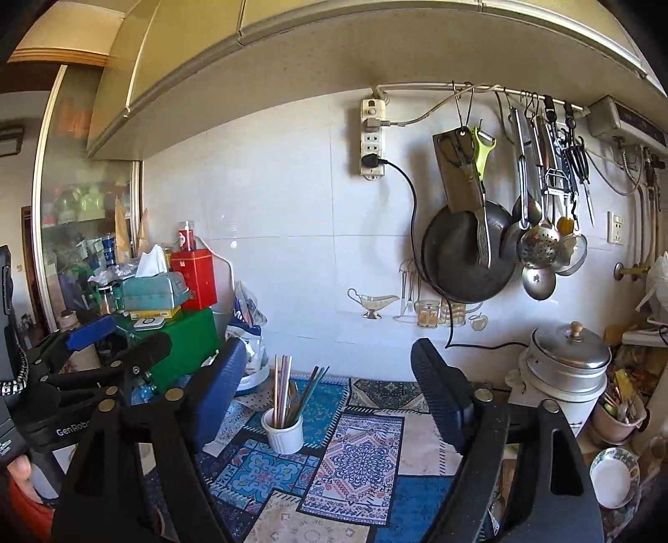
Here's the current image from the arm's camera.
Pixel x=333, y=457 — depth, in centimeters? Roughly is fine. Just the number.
48
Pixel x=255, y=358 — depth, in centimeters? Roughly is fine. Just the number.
68
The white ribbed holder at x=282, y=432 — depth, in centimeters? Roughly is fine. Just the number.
47
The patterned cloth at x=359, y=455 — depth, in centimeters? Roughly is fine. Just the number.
48
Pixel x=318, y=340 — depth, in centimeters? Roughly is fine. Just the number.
73
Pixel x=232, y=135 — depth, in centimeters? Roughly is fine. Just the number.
68
